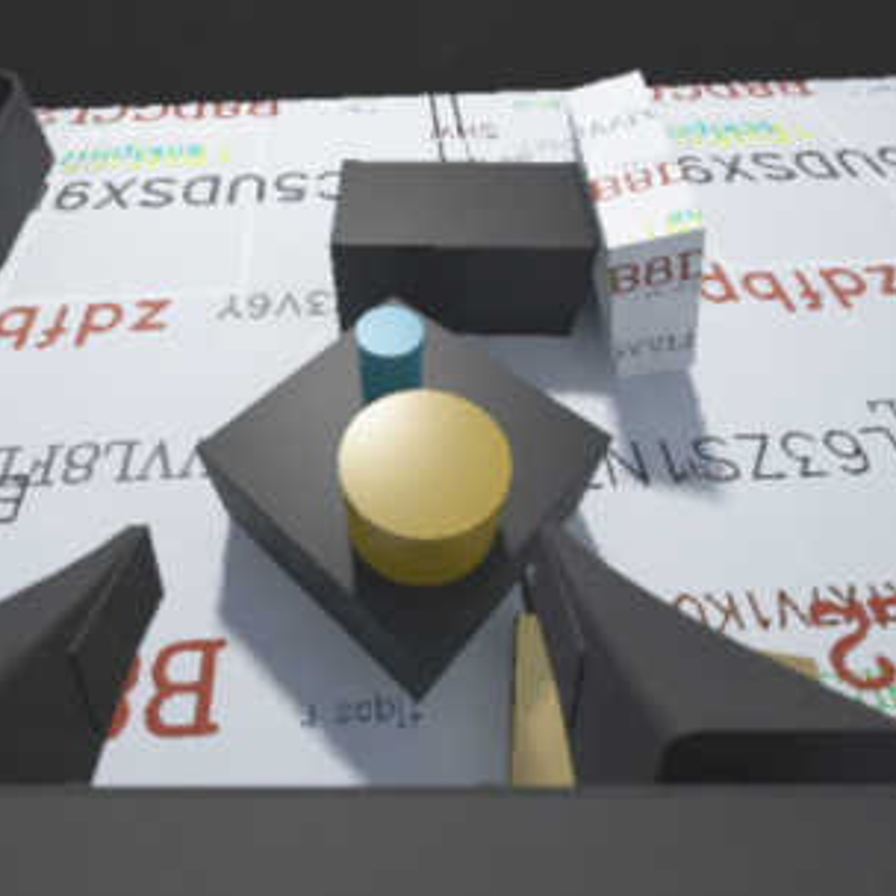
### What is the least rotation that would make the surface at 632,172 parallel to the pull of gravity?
~72 degrees

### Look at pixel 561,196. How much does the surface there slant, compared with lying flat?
~0 degrees

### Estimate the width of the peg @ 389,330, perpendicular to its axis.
~2 cm

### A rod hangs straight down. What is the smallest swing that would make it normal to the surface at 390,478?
~0 degrees

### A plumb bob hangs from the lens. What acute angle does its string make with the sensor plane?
~57 degrees

